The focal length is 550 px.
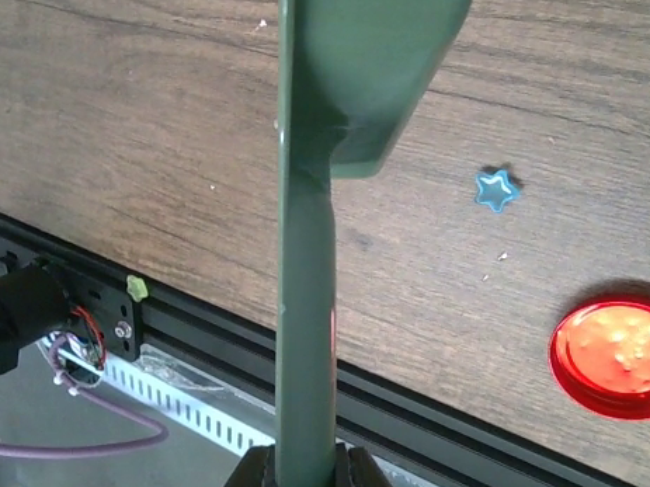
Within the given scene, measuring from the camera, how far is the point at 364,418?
36.6cm

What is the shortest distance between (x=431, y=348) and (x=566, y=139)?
13.8 cm

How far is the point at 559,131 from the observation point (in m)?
0.26

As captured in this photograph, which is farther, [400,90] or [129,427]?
[129,427]

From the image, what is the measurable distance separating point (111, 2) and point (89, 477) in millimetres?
502

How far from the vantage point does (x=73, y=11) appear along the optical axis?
373 millimetres

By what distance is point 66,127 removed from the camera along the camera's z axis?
0.41m

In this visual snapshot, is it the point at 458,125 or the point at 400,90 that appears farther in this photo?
the point at 458,125

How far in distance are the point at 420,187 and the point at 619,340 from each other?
12.5 cm

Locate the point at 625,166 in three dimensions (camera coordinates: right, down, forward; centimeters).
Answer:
(13.2, -3.4, 25.0)

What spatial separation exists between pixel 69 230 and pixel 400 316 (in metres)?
0.30

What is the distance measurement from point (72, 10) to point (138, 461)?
1.340ft

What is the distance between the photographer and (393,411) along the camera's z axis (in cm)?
35.6

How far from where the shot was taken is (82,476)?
60.2cm

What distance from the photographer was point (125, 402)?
500 millimetres

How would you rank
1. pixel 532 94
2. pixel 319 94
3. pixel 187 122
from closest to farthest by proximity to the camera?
pixel 319 94 → pixel 532 94 → pixel 187 122

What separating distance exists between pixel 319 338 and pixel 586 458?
0.28 m

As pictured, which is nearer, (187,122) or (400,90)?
(400,90)

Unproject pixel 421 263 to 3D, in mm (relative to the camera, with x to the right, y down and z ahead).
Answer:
(54, 11, 311)

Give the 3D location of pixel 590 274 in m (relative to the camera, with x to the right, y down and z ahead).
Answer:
(0.129, 0.015, 0.271)

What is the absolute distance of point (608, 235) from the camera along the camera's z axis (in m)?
0.26

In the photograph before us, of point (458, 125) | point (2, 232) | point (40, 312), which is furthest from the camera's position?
point (2, 232)

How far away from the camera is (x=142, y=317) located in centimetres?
44.7
